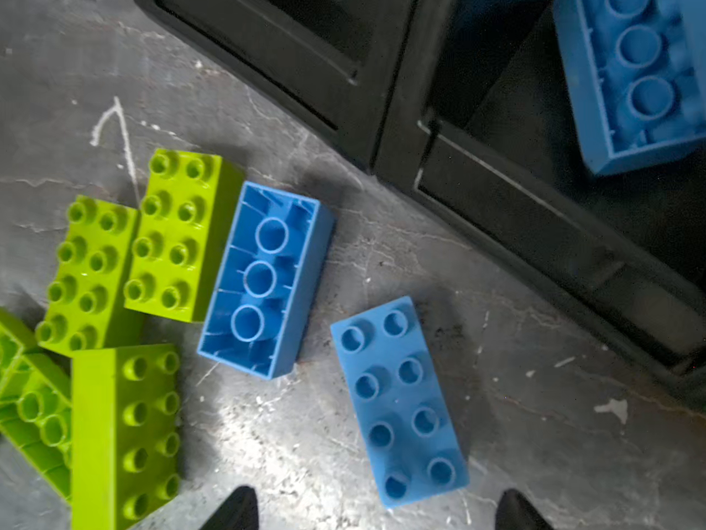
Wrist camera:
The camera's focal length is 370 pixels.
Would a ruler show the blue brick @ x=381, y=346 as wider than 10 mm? Yes.
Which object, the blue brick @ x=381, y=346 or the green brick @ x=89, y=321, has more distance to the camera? green brick
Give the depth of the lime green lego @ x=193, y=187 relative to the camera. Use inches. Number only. 5.9
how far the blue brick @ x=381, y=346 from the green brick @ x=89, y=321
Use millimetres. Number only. 123
